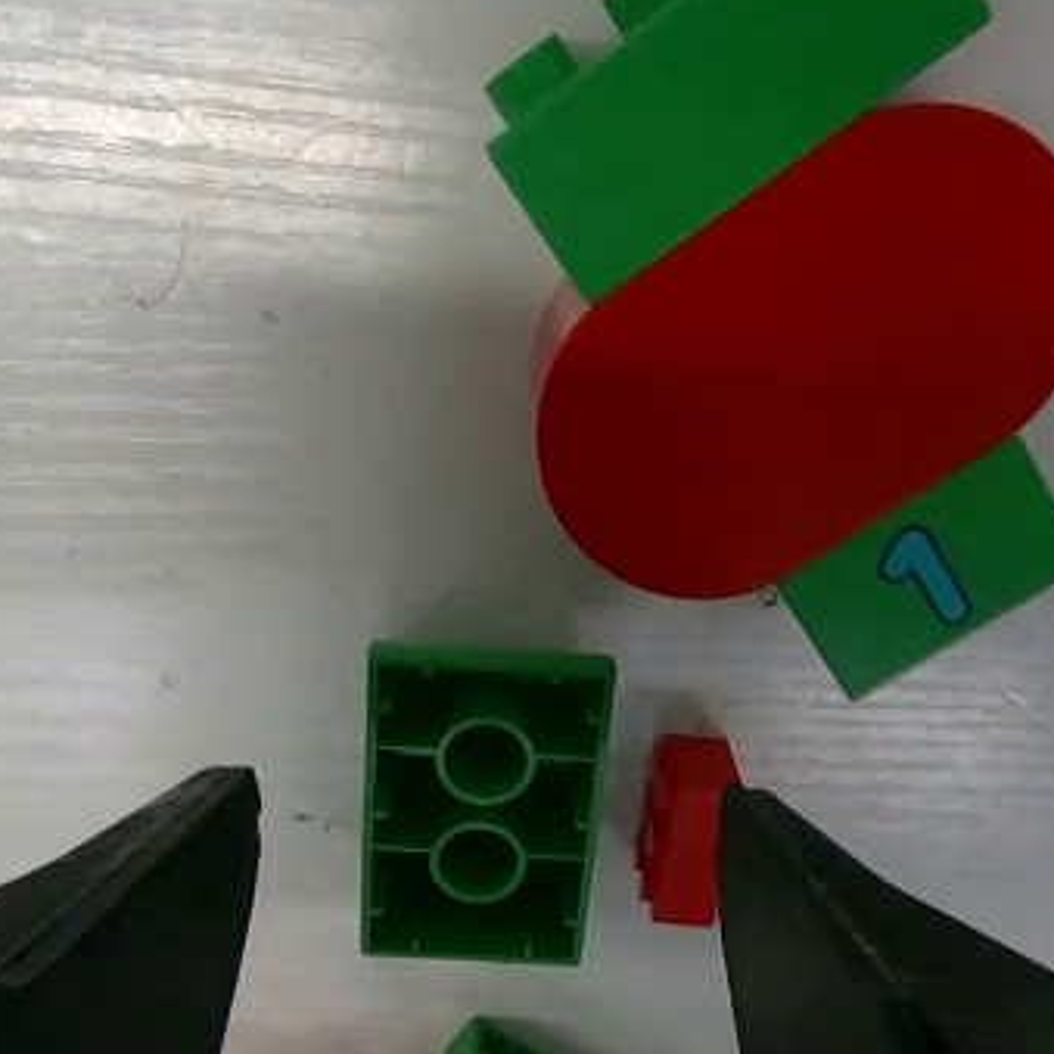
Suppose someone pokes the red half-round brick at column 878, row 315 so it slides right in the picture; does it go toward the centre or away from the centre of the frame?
Away from the centre
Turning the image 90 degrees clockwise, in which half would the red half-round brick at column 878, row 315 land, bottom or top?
Bottom
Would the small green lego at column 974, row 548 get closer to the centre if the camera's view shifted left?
No
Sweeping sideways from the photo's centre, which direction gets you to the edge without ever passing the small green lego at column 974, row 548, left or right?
Left
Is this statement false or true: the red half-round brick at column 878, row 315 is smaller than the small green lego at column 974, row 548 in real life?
False
